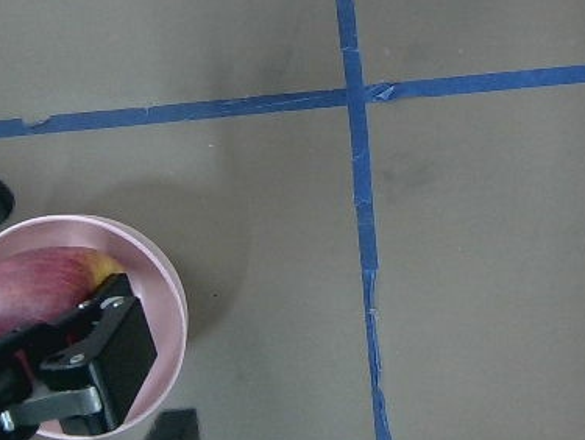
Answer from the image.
**Question:** how far away is point column 234, row 423 from the camera in this shot
**Answer:** Roughly 44.7 cm

**Question:** Who's farther from the camera here, point column 97, row 325 or point column 448, row 161?
**Answer:** Point column 448, row 161

**Question:** Now find how far point column 228, row 128 is from point column 248, row 314.
**Answer:** Roughly 10.9 cm

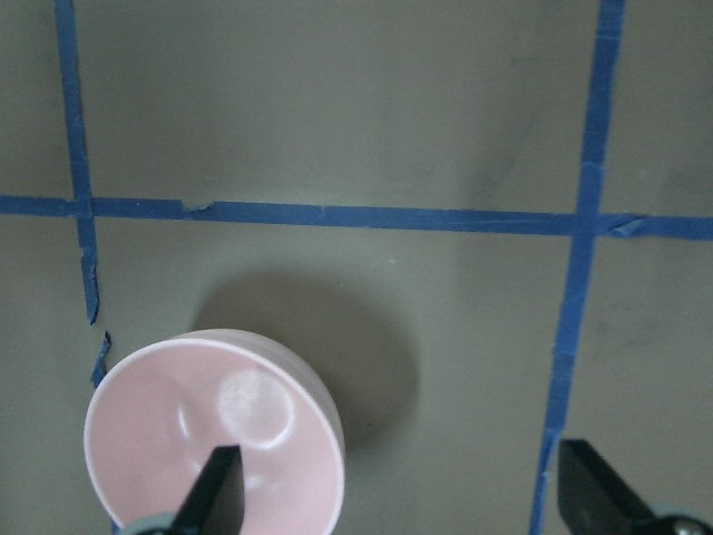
**Question:** how far away is point column 464, row 474 from the camera in this shot
**Answer:** Roughly 26.6 cm

**Question:** Who's farther from the camera here, point column 435, row 358 or point column 658, row 158?
**Answer:** Point column 435, row 358

**Question:** Now find how far point column 146, row 232 is from point column 464, row 474.
**Answer:** Roughly 20.3 cm

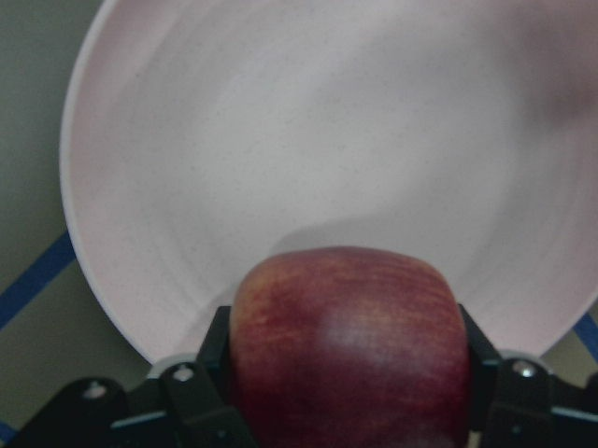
**Question:** how far away is point column 220, row 262 from the camera in this shot
**Answer:** Roughly 15.7 cm

**Question:** Who's farther from the camera here, point column 515, row 354 or point column 314, row 186?
**Answer:** Point column 314, row 186

**Question:** Now find how far point column 547, row 420 is from point column 468, row 178.
**Answer:** Roughly 9.9 cm

